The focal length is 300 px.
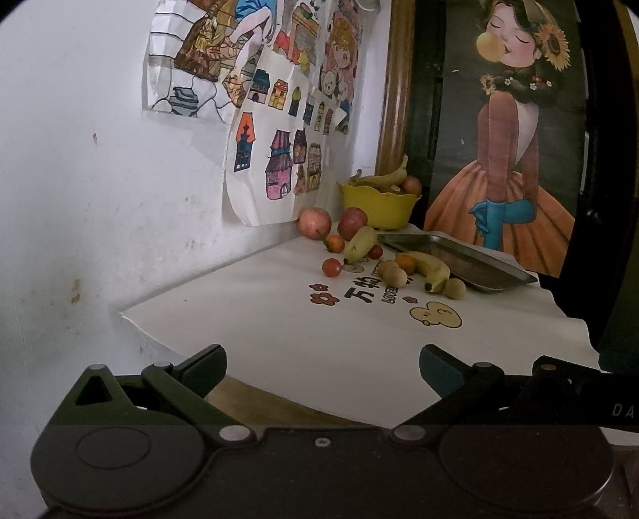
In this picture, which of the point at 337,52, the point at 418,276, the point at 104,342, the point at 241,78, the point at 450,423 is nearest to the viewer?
the point at 450,423

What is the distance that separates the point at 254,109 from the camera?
0.344 metres

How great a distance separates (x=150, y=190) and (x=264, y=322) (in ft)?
0.533

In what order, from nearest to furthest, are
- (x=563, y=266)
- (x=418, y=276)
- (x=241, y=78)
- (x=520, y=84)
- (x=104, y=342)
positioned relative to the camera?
(x=104, y=342) → (x=241, y=78) → (x=418, y=276) → (x=520, y=84) → (x=563, y=266)

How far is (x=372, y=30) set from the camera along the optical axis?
0.685 metres

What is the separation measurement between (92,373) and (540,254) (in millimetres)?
1220

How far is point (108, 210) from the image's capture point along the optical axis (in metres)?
0.197

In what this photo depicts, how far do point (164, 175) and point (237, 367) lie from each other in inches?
7.56

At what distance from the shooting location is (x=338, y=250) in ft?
1.588

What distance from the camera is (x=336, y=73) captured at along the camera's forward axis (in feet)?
1.833

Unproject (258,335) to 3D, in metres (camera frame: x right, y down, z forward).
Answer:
(-0.051, 0.049, 0.233)

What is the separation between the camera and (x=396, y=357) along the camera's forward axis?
22.7 centimetres

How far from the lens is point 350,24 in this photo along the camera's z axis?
0.543 m

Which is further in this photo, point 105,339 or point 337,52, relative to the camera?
point 337,52

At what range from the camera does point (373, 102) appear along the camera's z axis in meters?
0.771

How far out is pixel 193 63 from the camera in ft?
0.735

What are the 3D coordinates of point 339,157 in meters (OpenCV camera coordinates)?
(0.045, -0.298, 0.718)

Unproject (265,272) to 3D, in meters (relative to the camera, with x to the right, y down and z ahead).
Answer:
(-0.068, -0.003, 0.361)

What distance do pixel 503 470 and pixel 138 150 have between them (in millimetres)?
295

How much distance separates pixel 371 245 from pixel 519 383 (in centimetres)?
38.6

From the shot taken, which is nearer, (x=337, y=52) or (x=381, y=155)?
(x=337, y=52)

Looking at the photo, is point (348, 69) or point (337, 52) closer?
point (337, 52)

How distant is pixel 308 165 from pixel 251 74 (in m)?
0.244
